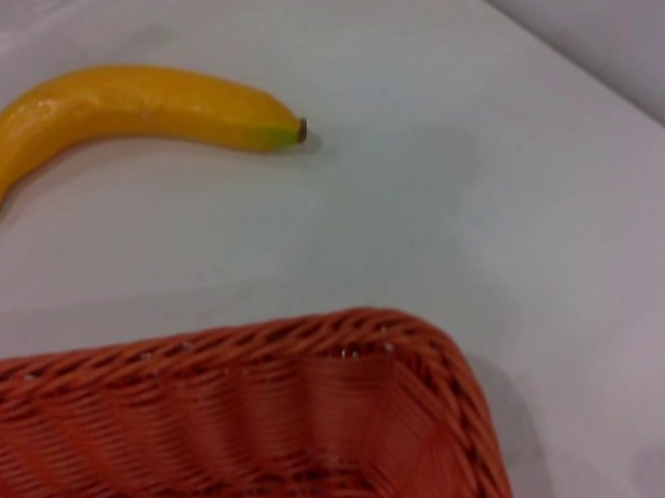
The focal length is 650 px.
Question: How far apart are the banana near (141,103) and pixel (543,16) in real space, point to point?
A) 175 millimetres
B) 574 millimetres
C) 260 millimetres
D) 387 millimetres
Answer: C

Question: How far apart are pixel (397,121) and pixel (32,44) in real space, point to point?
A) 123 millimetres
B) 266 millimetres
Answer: B

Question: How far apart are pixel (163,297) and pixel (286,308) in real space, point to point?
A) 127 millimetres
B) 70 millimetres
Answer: B

